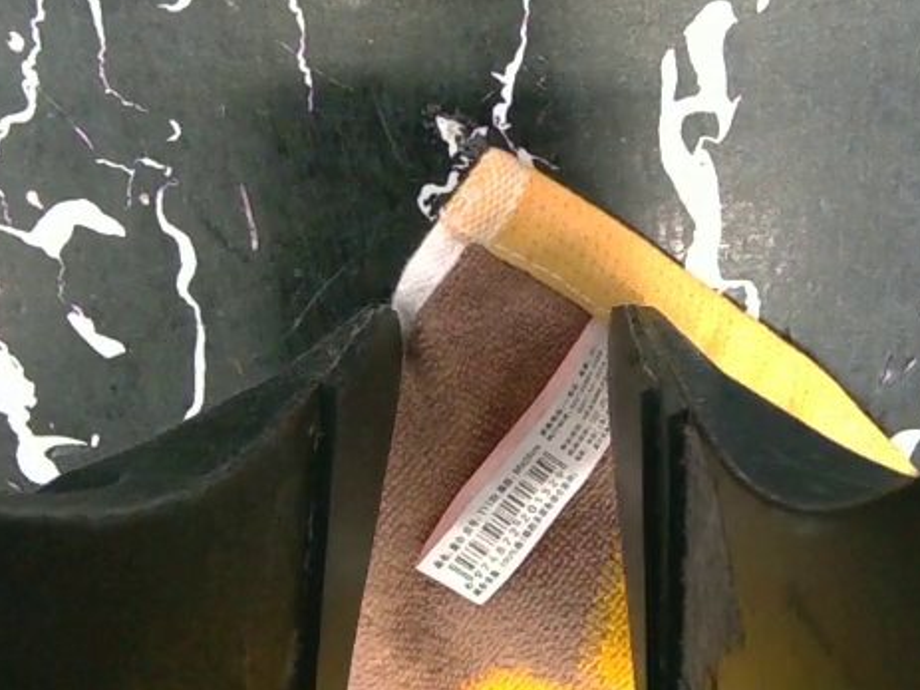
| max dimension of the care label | 2 inches |
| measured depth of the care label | 6 inches |
